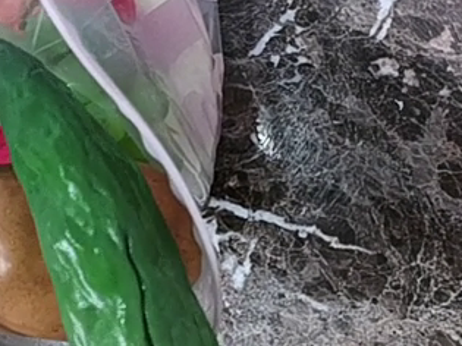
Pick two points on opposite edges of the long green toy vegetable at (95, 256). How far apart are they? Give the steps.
Actual size ~ 2.7 cm
Edge pixels: (52, 282), (162, 217)
Size in the image = sqrt((162 - 52)**2 + (282 - 217)**2) = 128 px
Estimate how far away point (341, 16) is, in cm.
26.6
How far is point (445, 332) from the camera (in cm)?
20.6
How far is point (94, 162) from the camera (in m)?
0.104
